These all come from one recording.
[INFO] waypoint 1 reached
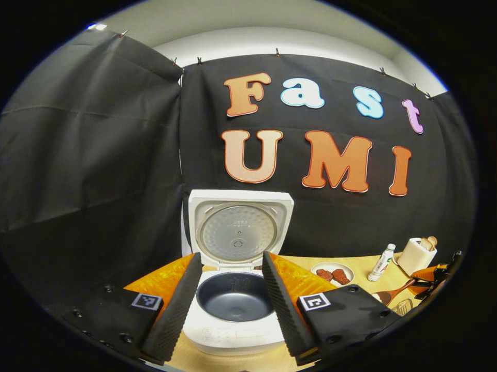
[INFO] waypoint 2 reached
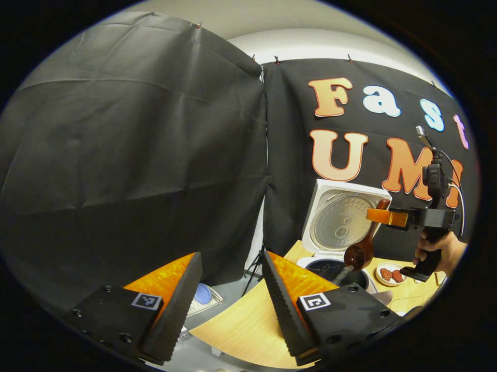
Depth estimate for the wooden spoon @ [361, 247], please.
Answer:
About 25.0 centimetres
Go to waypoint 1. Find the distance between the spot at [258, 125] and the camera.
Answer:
About 84.5 centimetres
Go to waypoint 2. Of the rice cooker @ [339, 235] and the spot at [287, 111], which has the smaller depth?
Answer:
The rice cooker @ [339, 235]
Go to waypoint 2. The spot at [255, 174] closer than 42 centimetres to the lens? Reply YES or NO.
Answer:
NO
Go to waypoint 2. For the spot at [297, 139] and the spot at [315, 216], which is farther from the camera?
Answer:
The spot at [297, 139]
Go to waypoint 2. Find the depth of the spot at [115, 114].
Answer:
About 28.6 centimetres
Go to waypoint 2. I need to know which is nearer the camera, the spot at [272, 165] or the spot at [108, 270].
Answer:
The spot at [108, 270]
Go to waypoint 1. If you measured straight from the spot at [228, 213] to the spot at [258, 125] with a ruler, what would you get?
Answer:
About 66.4 centimetres
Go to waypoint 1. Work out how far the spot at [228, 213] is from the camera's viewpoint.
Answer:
About 36.3 centimetres
